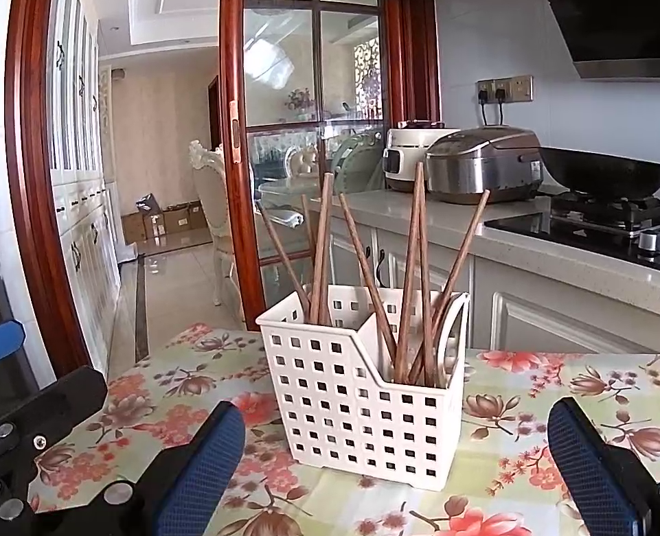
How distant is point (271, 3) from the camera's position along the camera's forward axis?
1388 mm

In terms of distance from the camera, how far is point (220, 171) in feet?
7.67

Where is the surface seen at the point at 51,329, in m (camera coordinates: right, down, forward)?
(-0.975, 0.188, 1.232)

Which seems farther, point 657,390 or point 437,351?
point 657,390

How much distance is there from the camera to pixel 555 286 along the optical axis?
624mm

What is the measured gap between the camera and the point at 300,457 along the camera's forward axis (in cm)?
35.9

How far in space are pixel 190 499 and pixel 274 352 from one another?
240 millimetres

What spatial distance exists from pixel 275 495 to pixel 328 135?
1502 millimetres

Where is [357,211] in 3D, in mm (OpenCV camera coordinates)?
(76, -161, 1193)

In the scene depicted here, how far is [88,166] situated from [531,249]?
291.9 cm

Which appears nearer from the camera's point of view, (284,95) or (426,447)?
(426,447)

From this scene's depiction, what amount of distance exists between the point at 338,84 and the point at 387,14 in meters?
0.38

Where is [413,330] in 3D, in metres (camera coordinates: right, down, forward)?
(0.070, 0.053, 0.352)

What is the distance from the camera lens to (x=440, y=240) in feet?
2.84

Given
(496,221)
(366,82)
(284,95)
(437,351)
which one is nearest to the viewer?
(437,351)

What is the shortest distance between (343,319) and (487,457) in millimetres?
183

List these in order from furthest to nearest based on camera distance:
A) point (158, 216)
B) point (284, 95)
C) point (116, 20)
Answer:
point (158, 216) > point (116, 20) > point (284, 95)

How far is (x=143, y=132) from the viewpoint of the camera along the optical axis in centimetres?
529.4

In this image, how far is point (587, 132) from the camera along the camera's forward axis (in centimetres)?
103.5

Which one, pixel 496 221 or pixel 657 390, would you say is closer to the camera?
pixel 657 390

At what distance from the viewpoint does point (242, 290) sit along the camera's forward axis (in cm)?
158.9

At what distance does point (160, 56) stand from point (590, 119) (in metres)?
5.13

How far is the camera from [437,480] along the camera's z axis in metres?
0.30
